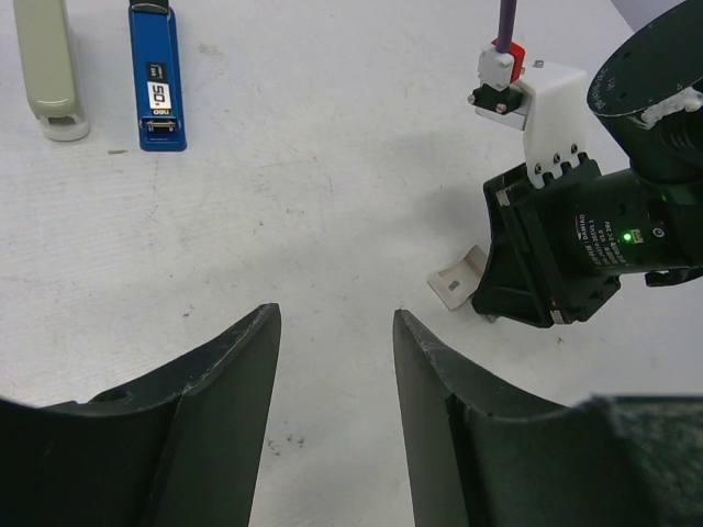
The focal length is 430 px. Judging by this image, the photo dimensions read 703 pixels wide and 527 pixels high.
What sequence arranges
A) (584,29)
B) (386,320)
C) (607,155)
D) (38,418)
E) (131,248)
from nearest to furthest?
(38,418)
(131,248)
(386,320)
(607,155)
(584,29)

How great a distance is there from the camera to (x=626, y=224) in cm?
21.0

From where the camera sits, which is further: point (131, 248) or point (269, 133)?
point (269, 133)

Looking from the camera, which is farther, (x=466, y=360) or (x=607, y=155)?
(x=607, y=155)

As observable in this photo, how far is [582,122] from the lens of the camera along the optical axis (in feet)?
0.823

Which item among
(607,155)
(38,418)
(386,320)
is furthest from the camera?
(607,155)

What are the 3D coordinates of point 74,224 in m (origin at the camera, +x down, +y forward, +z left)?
(-0.028, 0.276, 0.178)

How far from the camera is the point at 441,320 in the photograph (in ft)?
1.084

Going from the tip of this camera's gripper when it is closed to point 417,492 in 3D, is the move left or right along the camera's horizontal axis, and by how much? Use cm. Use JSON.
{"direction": "right", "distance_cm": 2.0}

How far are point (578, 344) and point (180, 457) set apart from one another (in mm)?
369

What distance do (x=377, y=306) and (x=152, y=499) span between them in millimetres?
260

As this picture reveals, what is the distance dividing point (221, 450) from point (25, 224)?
25.9cm

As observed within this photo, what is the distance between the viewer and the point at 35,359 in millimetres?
240

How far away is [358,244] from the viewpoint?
335 mm

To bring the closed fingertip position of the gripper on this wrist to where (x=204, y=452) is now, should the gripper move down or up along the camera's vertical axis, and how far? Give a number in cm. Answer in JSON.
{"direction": "down", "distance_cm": 1.7}

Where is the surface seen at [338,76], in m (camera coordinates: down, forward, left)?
(-0.179, 0.401, 0.010)

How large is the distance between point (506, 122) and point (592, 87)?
79mm

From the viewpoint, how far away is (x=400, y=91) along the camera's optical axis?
1.372 ft

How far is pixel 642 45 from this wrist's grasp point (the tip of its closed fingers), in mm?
153

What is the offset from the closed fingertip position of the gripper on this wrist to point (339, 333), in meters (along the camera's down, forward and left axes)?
(0.028, 0.152, 0.001)

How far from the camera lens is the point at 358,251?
0.332 metres

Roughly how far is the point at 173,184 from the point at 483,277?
233 mm

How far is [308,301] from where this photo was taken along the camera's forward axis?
0.304m

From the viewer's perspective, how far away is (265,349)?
12.9cm

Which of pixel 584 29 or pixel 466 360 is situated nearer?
pixel 466 360

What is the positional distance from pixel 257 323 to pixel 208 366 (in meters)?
0.034

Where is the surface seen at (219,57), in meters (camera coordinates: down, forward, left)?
(-0.181, 0.367, 0.111)
